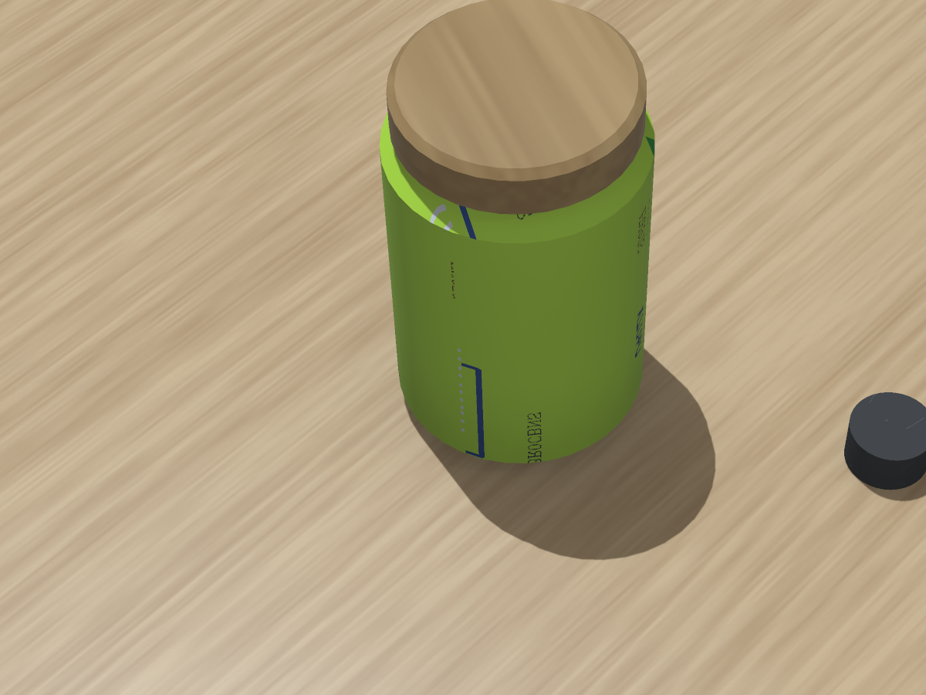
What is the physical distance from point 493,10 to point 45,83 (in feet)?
0.663

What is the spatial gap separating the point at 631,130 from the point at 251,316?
15.4 centimetres

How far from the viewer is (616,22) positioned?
67.9cm

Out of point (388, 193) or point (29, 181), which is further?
point (29, 181)

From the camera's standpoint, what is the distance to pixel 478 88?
19.80 inches

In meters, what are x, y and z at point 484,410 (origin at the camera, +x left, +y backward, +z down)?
(-0.005, -0.551, 0.016)

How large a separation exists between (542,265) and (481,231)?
1.7cm

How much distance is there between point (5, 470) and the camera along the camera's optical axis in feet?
1.893

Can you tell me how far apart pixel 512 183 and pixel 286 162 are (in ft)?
0.560

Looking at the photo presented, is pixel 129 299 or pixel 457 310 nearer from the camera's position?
pixel 457 310

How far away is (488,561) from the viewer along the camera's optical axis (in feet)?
1.819

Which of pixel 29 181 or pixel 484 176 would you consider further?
pixel 29 181

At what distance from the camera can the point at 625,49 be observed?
51.0 centimetres

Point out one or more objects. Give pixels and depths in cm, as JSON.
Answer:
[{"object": "jar", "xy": [518, 226], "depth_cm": 49.9}]

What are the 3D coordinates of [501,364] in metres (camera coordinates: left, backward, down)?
(-0.009, -0.535, 0.004)

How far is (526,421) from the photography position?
552 mm

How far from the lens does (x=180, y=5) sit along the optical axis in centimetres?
69.0

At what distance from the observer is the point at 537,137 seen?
1.615 ft
